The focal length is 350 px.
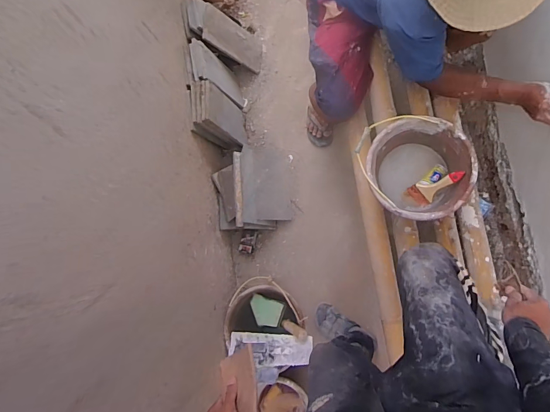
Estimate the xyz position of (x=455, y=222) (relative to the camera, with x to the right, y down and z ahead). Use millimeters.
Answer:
(574, 51, 1073)

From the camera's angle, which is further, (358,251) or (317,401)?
(358,251)

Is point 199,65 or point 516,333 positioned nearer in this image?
point 516,333

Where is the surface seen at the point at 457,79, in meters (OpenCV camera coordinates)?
(0.489, -0.339, 0.902)

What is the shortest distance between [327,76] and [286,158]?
47.5cm

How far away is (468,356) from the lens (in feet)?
1.664

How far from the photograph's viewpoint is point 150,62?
42.70 inches

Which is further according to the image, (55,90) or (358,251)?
(358,251)

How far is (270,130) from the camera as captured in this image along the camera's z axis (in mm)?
1541

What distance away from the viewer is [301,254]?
1436 millimetres

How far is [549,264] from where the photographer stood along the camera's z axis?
1.018m

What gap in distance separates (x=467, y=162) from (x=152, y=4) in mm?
1064

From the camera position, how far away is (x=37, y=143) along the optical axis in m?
0.622

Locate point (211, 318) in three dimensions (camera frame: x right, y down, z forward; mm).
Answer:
(-198, 359, 1158)

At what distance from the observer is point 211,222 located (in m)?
1.305

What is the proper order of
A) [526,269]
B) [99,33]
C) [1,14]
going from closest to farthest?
[1,14]
[99,33]
[526,269]

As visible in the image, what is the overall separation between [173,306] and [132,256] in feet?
0.666

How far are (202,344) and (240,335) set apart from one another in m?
0.190

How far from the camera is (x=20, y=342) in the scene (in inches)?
20.70

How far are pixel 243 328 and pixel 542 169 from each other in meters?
1.068

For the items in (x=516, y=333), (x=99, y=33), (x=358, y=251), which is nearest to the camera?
(x=516, y=333)

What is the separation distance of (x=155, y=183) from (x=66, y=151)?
12.46 inches

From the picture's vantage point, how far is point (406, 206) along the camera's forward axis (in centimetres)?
103.6
